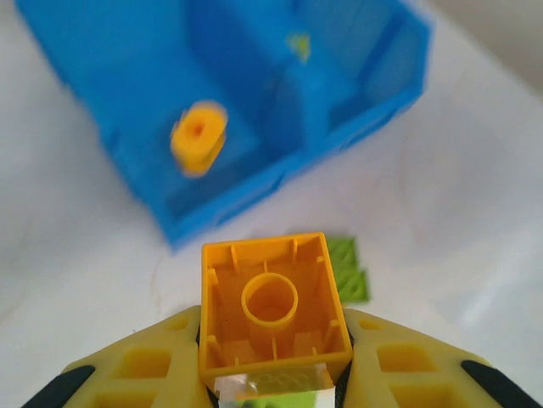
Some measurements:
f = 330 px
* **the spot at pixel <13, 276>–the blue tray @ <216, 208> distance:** 17.9 centimetres
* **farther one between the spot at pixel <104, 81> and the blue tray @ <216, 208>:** The spot at pixel <104, 81>
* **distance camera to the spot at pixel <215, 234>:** 31.7 centimetres
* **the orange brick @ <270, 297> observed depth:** 9.1 centimetres
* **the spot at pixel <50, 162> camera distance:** 31.3 centimetres
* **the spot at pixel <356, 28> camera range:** 37.3 centimetres
